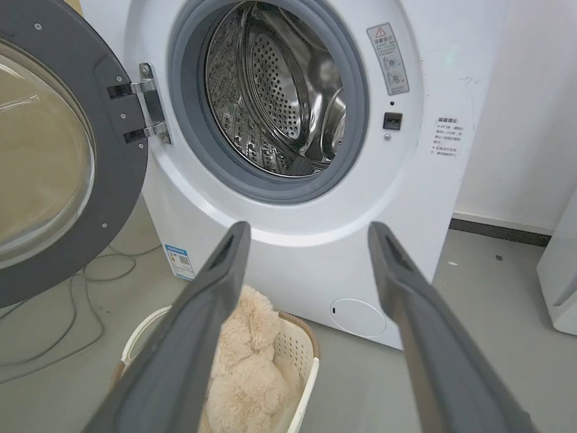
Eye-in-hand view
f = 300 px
> what is distance of the spot at column 344, row 177 to the camera
45.6 centimetres
> distance camera the spot at column 467, row 379
6.0 centimetres
> What's the camera's distance to the spot at column 38, row 91?
40.4 centimetres
> Which one is farther, camera-wise: the spot at column 523, row 340 or the spot at column 437, row 145?
The spot at column 523, row 340
